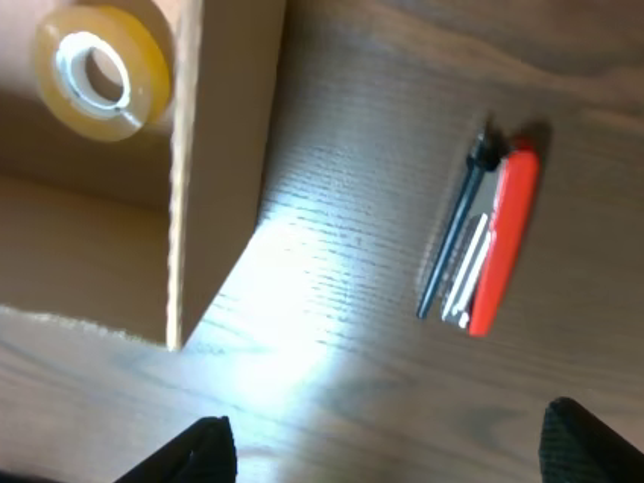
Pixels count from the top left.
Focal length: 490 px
best vertical move in the frame to get away from the tape roll at 82,29: down
the on-screen vertical direction for getting the box at 56,227 to the tape roll at 82,29 is up
As seen in the photo, from the tape roll at 82,29 the gripper is off to the right.
The sideways direction that takes the gripper away from the box at 56,227 is right.
